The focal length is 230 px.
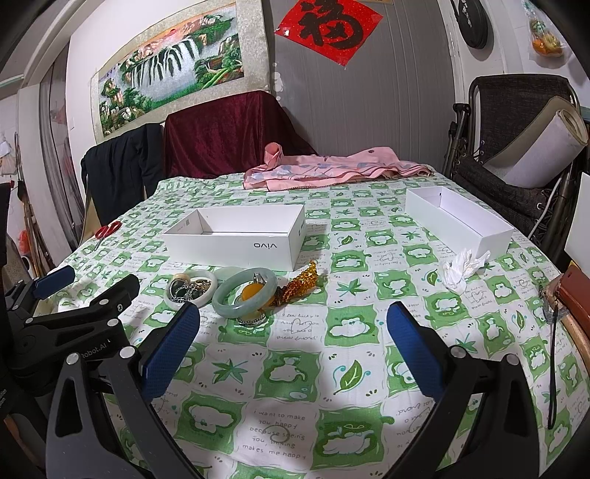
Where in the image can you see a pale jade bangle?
(207,297)

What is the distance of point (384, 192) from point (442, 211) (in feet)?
0.702

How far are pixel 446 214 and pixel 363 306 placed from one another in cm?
18.1

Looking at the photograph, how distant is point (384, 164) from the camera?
70.3 cm

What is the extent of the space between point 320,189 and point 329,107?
0.504 meters

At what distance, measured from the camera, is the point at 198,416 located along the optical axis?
11.2 cm

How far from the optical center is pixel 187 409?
11.6cm

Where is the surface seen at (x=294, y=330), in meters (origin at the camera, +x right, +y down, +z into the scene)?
(0.002, 0.076, 0.184)

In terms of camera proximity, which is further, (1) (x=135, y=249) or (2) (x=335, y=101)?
(2) (x=335, y=101)

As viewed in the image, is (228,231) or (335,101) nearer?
(228,231)

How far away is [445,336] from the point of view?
0.147m

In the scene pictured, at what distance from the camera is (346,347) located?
0.531ft

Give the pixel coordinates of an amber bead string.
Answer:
[301, 280]

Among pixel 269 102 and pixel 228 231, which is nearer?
pixel 228 231

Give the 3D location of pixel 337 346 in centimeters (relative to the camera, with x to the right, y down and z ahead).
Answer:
(3.6, 8.3, 16.5)

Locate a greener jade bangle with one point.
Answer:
[231, 291]

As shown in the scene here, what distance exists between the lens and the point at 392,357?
0.145m

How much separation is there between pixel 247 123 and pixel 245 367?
705 mm

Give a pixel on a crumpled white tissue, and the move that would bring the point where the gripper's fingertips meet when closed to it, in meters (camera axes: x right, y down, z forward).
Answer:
[461,269], offset (0.188, -0.005, 0.072)

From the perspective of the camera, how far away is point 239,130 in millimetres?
671

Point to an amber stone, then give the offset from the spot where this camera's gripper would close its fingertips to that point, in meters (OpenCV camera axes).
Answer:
[253, 293], offset (-0.037, 0.011, 0.071)

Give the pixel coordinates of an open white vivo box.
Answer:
(236,245)

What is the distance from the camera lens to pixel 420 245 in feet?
0.886
